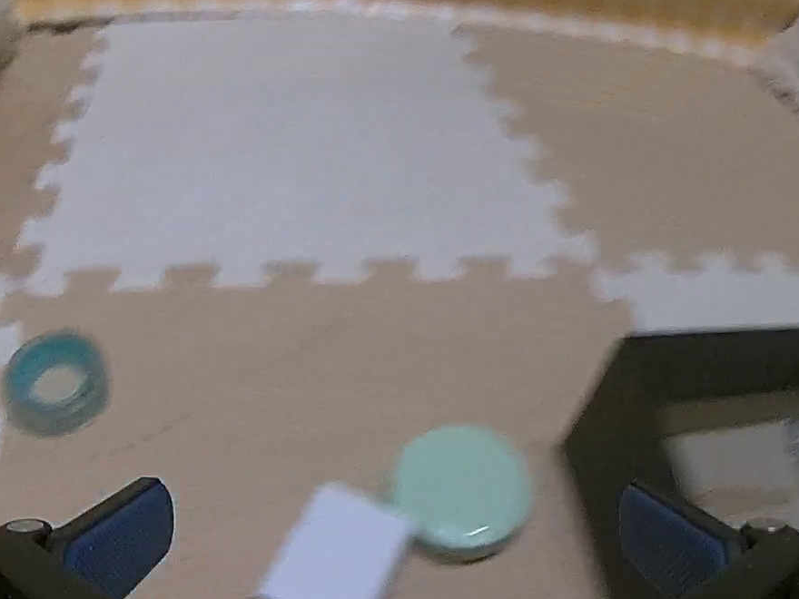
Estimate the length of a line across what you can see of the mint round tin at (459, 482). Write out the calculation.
Physical size: about 5.1 cm
Edge pixels: (430, 430), (498, 552)
Size in the image = sqrt((498 - 430)^2 + (552 - 430)^2) = 140 px
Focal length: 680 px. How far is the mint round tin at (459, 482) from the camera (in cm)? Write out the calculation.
Distance from the camera = focal length * physical size / size in the image = 680 * 5.1 / 140 = 24.8 cm
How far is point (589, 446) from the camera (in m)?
0.237
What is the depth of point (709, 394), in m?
0.256
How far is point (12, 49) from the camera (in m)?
0.421
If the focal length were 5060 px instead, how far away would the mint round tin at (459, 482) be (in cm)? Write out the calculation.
Distance from the camera = focal length * physical size / size in the image = 5060 * 5.1 / 140 = 184.3 cm
